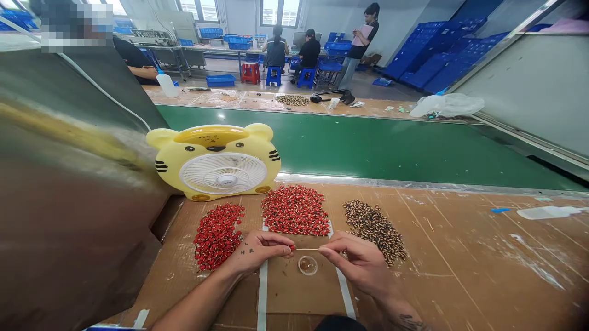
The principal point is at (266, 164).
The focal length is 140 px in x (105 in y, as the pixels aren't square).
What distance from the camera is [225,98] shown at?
3.223 feet

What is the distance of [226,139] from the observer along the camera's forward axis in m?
0.237

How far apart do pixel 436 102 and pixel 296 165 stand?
4.488ft

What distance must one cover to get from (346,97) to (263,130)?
1.021m

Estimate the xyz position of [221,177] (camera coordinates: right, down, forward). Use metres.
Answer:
(-0.096, 0.038, 0.308)

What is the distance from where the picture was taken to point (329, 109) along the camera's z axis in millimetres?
919

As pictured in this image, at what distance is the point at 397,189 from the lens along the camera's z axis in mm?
495

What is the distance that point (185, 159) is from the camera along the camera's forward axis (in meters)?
0.258

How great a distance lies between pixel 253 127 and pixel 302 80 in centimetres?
392.8

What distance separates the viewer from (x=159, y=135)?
0.225m

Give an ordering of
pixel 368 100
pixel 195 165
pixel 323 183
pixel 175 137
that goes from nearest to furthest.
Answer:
pixel 175 137 → pixel 195 165 → pixel 323 183 → pixel 368 100

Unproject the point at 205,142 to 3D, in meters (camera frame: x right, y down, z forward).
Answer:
(-0.098, -0.047, 0.232)

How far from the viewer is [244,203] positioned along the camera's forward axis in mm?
423

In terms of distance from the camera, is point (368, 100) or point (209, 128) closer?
point (209, 128)

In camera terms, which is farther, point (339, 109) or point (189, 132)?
point (339, 109)

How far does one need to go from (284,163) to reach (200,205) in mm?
1769

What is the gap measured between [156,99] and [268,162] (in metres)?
1.056

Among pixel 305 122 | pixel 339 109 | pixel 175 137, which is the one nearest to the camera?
pixel 175 137

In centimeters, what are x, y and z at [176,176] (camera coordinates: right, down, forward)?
(-18.1, 3.1, 29.0)

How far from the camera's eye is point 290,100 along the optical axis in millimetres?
1004

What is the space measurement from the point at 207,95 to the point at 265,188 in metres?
1.032

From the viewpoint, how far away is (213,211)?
39.3 centimetres
